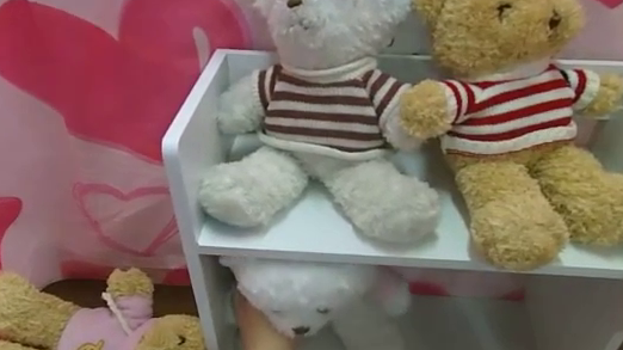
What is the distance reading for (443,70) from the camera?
49.2 centimetres

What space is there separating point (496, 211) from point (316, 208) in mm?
161

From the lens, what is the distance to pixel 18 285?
0.59 m

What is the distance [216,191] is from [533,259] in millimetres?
256

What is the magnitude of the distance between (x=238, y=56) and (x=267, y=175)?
6.37 inches

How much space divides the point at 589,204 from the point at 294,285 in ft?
0.83

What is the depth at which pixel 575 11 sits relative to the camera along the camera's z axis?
439mm

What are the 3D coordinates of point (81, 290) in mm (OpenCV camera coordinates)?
(-350, 195, 822)

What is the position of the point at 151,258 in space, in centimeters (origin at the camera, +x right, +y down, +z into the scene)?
(-21.8, 12.6, 74.3)

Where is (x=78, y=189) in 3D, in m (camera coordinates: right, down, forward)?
(-0.276, 0.020, 0.654)

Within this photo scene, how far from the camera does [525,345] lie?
2.276 ft

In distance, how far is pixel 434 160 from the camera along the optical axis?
565mm

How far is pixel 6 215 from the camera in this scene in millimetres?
645

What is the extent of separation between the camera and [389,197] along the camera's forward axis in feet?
1.47

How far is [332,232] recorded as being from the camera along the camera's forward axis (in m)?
0.48

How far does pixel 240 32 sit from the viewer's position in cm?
56.3

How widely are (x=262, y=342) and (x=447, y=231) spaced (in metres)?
0.21
